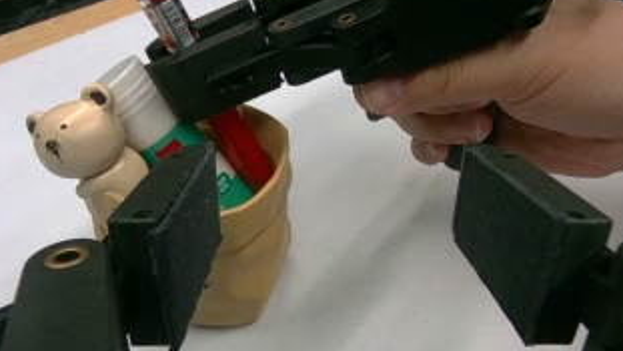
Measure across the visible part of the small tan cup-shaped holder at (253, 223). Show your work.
Physical size ≈ 8.8 cm
Opposite edges: (231, 326), (277, 120)
Size in the image = √((277 − 231)² + (326 − 120)²) = 211 px
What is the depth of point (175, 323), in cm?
8.0
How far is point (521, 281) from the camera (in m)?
0.086
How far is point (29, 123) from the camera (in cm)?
14.2
